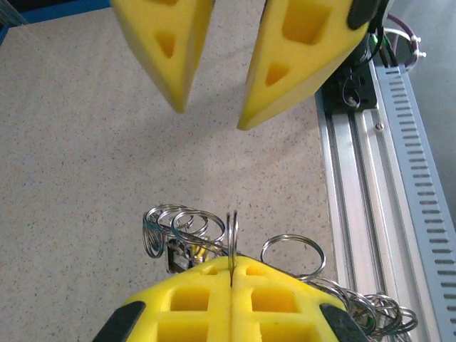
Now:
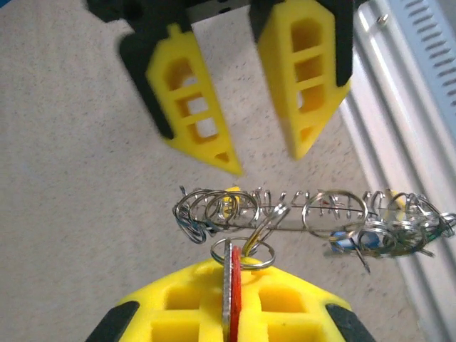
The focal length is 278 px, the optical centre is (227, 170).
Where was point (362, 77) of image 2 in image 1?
[353, 167]
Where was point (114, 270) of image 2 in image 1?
[67, 270]
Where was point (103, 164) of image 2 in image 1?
[101, 166]
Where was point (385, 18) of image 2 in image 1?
[381, 126]
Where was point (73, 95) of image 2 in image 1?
[100, 100]
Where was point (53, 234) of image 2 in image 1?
[22, 216]
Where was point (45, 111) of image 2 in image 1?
[68, 105]
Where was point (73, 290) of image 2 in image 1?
[15, 278]
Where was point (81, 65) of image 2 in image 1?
[118, 79]
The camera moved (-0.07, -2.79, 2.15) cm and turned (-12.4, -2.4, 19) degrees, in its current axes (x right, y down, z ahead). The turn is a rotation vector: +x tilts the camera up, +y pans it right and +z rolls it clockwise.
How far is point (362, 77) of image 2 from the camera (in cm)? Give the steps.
Same point in image 1: (353, 167)
Lens distortion: small
With the camera's turn undone = (353, 167) rotated by (12.4, 2.4, -19) degrees = (354, 60)
Shift in y = 60 - 77 = -17 px
Pixels from centre = 60 - 170 = -110 px
Depth = (focal length * move down - pixels from centre * move ahead) / shift = (278 * (-2.79) - (-110) * 2.15) / (-17) = (-775.62 - (-236.5)) / (-17) = -539.12 / (-17) = 31.7 cm
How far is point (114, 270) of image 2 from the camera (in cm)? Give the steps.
Same point in image 1: (67, 270)
Lens distortion: small
With the camera's turn undone = (67, 270) rotated by (12.4, 2.4, -19) degrees = (120, 246)
Shift in y = 246 - 270 = -24 px
Pixels from centre = 246 - 170 = 76 px
Depth = (focal length * move down - pixels from centre * move ahead) / shift = (278 * (-2.79) - 76 * 2.15) / (-24) = (-775.62 - 163.4) / (-24) = -939.02 / (-24) = 39.1 cm
